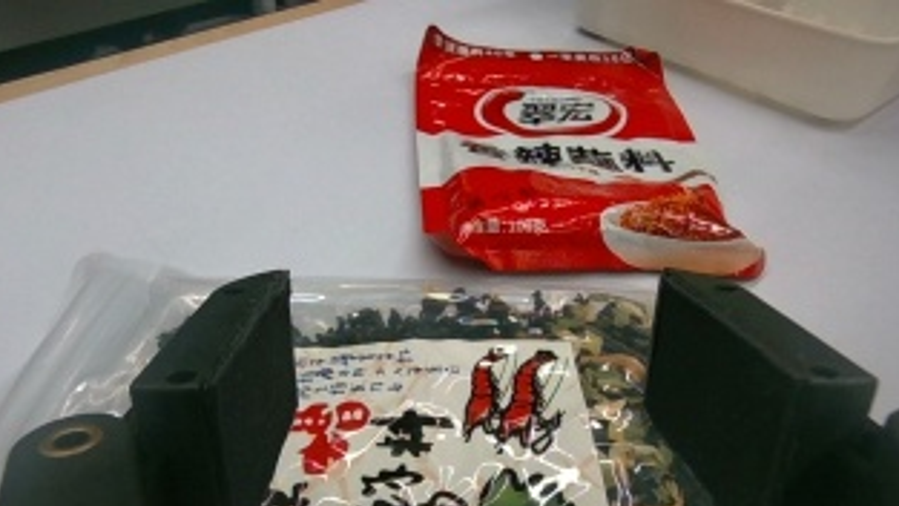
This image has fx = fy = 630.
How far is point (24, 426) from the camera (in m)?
0.196
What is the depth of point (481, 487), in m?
0.167
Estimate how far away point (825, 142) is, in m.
0.355
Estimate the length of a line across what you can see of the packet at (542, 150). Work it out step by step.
True span ≈ 14.9 cm
Edges: (417, 146), (696, 156)
Span in pixels = √((696 − 417)² + (156 − 146)²) = 279 px
